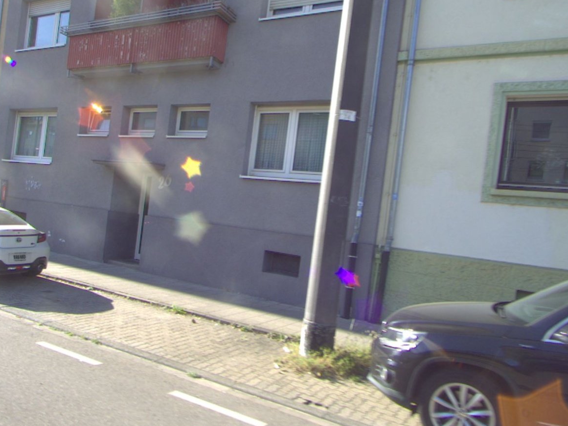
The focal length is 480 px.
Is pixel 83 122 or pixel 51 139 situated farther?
pixel 51 139

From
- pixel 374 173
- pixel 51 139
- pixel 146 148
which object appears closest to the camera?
pixel 374 173

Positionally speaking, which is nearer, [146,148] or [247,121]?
[247,121]

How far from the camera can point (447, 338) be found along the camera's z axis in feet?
12.9

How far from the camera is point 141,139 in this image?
1123cm

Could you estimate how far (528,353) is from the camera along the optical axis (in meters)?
3.73

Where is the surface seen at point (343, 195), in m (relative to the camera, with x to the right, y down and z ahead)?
(0.71, -0.20, 5.90)

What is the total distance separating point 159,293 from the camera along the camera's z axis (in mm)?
8813

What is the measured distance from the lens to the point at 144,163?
1056 centimetres

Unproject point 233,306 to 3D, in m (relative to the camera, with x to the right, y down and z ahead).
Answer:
(-0.91, 1.59, 8.46)

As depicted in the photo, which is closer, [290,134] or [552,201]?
[552,201]

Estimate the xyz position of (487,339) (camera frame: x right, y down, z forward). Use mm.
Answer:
(1578, 956, 3871)

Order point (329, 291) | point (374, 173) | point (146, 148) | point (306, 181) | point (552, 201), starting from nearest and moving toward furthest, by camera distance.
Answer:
point (329, 291), point (552, 201), point (374, 173), point (306, 181), point (146, 148)

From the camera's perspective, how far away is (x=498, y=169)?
790cm

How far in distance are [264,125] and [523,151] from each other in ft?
22.2

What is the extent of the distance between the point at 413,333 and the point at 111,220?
360 inches

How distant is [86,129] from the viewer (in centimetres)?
1249

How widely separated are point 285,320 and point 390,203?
2.70 metres

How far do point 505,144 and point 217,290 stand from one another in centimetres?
579

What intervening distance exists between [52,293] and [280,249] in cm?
416

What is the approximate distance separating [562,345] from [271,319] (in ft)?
15.4

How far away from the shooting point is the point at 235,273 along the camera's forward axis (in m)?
9.70

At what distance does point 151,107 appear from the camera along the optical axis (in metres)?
11.3
